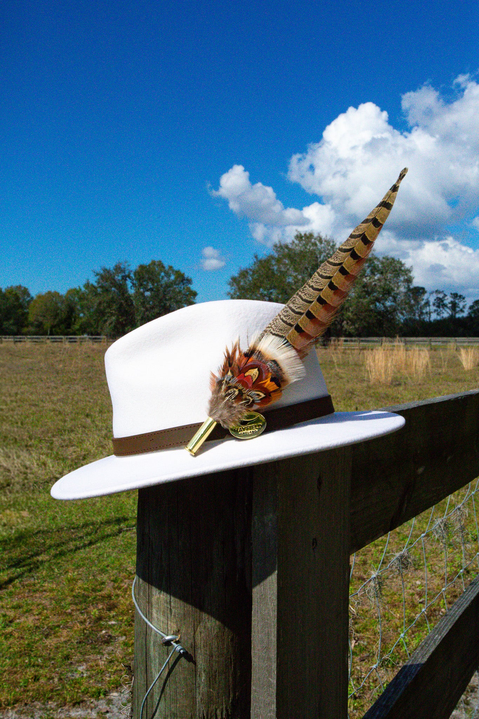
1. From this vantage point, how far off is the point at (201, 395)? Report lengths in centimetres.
approx. 53.1 centimeters
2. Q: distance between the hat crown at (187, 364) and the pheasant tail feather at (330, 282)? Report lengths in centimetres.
approx. 15.4 centimeters
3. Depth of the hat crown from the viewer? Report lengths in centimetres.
approx. 54.6 centimeters
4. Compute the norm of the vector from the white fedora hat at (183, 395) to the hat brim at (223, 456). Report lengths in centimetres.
approx. 8.5 centimeters
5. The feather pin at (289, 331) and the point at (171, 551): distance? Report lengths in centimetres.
approx. 22.0 centimeters
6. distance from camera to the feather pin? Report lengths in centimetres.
approx. 52.9 centimeters
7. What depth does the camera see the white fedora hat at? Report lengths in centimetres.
approx. 53.9 centimeters
